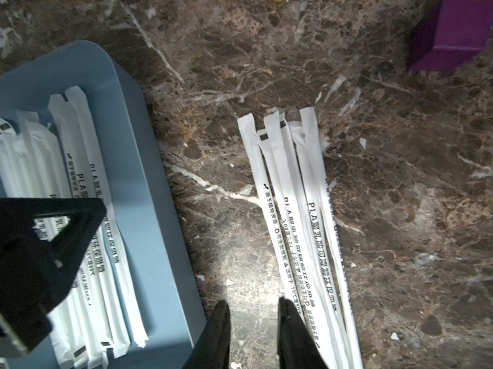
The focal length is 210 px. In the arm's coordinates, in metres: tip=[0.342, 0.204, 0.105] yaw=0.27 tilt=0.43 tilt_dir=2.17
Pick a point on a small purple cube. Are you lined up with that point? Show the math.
Small purple cube: at (450, 35)
Where the gripper would land: (267, 243)
Error right in the image: about 0.113 m
Error up in the image: about 0.139 m
Image right, in the arm's axes = (cos(yaw), sin(yaw)) = (cos(0.27), sin(0.27)) = (0.964, 0.267)
Image up, in the arm's axes = (-sin(yaw), cos(yaw)) = (-0.267, 0.964)
Move = error right * image right + error up * image up = 0.113 * (0.964, 0.267) + 0.139 * (-0.267, 0.964) = (0.072, 0.164) m
New position = tip + move = (0.342, 0.204) + (0.072, 0.164) = (0.414, 0.368) m
Distance to move = sqrt(0.072^2 + 0.164^2) = 0.179 m
Lined up (within 0.02 m)? 0.179 >= 0.02, so no
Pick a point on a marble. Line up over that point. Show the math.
Marble: at (442, 192)
Where the gripper would land: (267, 243)
Error right in the image: about 0.137 m
Error up in the image: about 0.046 m
Image right, in the arm's axes = (cos(yaw), sin(yaw)) = (cos(0.27), sin(0.27)) = (0.964, 0.267)
Image up, in the arm's axes = (-sin(yaw), cos(yaw)) = (-0.267, 0.964)
Move = error right * image right + error up * image up = 0.137 * (0.964, 0.267) + 0.046 * (-0.267, 0.964) = (0.120, 0.081) m
New position = tip + move = (0.342, 0.204) + (0.120, 0.081) = (0.462, 0.285) m
Distance to move = sqrt(0.120^2 + 0.081^2) = 0.145 m
Lined up before the move (within 0.02 m)? 0.145 >= 0.02, so no
